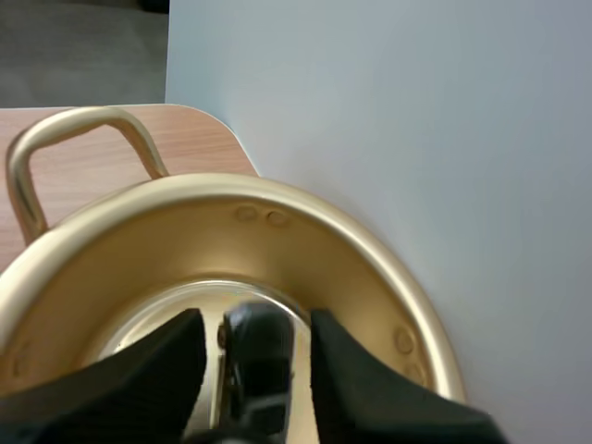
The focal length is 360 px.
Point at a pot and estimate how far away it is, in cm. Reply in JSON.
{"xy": [210, 242], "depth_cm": 17.7}
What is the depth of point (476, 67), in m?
0.12
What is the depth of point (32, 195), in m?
0.12
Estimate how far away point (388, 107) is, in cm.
15.9
